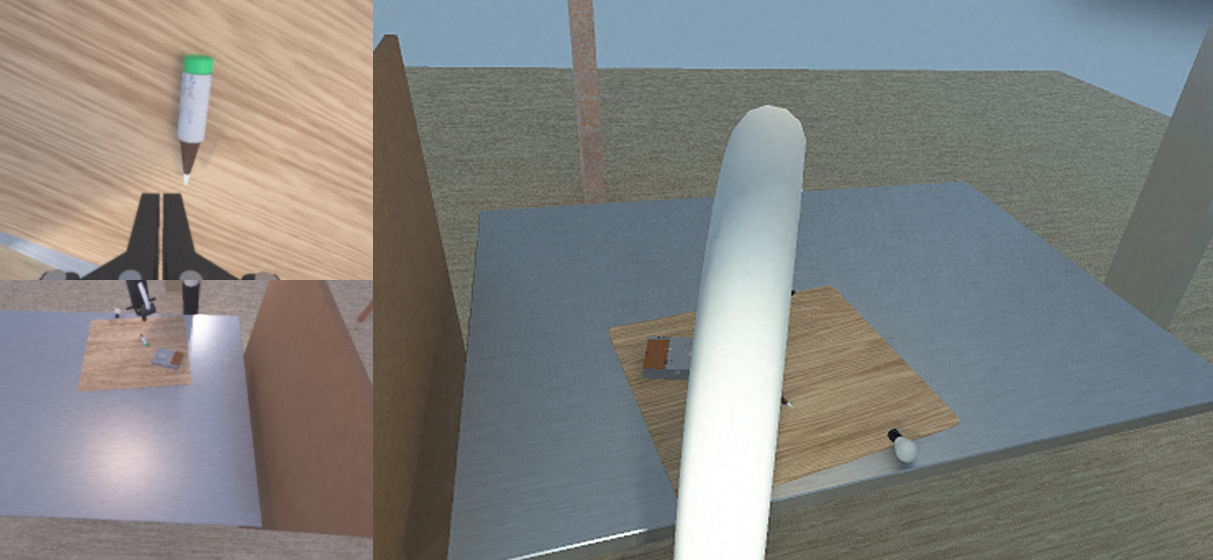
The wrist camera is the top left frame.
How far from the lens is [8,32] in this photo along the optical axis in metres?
0.152

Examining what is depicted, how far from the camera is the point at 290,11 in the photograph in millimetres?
160

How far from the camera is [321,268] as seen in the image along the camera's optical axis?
254 mm

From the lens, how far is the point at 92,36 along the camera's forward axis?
157 millimetres

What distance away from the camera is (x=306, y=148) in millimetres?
200

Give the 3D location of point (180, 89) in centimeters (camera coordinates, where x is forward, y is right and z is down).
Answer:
(17.5, -0.5, -3.2)

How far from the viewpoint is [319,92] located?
0.183 meters

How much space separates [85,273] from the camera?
243 millimetres

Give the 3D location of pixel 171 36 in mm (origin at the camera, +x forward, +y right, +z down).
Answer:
(160, -10, -61)

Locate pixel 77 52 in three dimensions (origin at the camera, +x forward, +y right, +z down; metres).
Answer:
(0.160, -0.066, -0.053)

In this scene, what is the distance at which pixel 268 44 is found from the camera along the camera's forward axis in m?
0.167

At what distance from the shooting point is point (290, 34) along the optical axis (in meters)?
0.166
